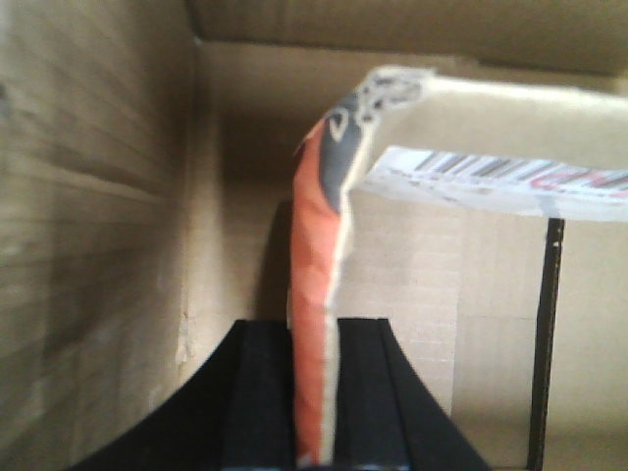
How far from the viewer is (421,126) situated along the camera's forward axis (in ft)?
0.257

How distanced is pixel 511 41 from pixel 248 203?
14.9 centimetres

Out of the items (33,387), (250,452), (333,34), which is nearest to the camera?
(250,452)

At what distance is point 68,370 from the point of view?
0.115m

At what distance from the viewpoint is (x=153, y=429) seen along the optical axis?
6.9 cm

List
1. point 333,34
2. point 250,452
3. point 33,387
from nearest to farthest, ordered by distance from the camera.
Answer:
1. point 250,452
2. point 33,387
3. point 333,34

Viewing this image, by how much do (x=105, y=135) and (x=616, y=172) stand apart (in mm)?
114

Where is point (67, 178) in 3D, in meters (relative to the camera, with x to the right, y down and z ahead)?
(-0.050, -0.008, 0.103)

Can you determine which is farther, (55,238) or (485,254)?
(485,254)

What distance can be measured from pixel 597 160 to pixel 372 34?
0.534 ft

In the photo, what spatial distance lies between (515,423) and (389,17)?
0.222 meters

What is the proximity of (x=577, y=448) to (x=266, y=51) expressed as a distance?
0.882 ft

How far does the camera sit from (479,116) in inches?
2.94

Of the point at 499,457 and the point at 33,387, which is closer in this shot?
the point at 33,387

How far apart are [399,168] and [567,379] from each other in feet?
0.723

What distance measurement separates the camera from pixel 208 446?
0.066 metres

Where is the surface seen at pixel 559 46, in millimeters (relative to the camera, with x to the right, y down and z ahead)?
(124, -81, 235)

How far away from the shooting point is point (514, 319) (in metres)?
0.266

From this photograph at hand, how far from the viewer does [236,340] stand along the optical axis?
93 millimetres

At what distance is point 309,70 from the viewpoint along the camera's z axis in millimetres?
249

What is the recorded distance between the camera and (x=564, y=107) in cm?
7.1

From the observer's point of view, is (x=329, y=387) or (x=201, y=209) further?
(x=201, y=209)

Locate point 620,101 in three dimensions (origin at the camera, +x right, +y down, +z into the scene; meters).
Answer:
(0.046, -0.016, 0.071)
